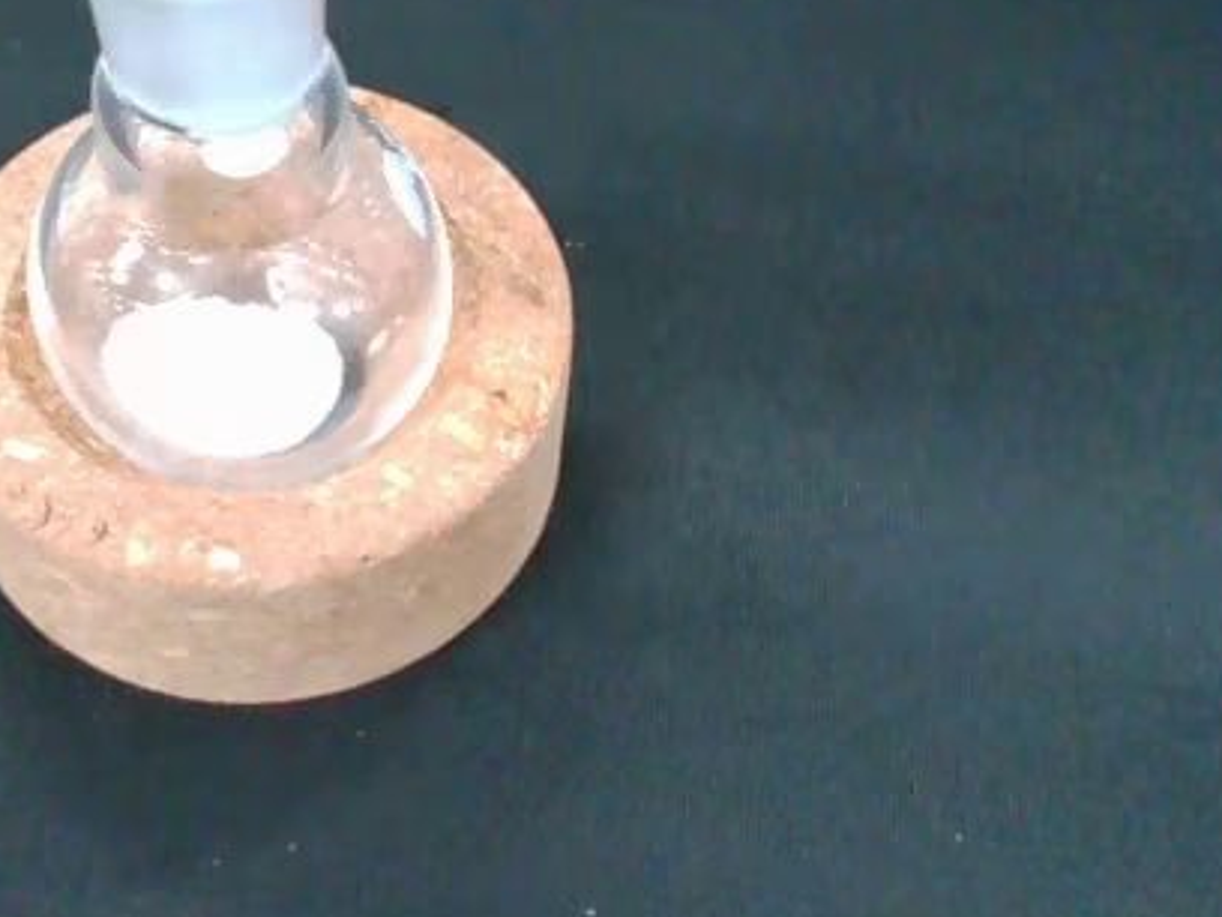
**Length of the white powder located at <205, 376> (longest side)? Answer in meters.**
0.027

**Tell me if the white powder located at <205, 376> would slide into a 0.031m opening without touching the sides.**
yes

